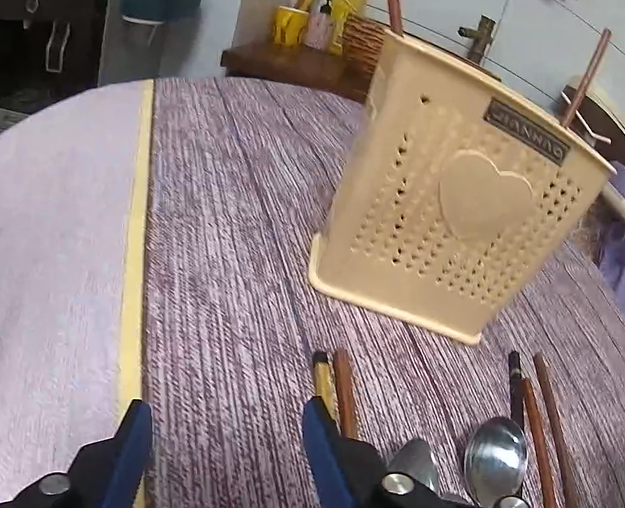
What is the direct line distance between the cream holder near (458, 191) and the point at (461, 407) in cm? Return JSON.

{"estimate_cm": 12.3}

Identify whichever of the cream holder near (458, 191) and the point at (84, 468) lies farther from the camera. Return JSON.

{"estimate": "cream holder near (458, 191)"}

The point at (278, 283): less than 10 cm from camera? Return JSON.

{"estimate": false}

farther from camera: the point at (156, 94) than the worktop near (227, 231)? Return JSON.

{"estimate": true}

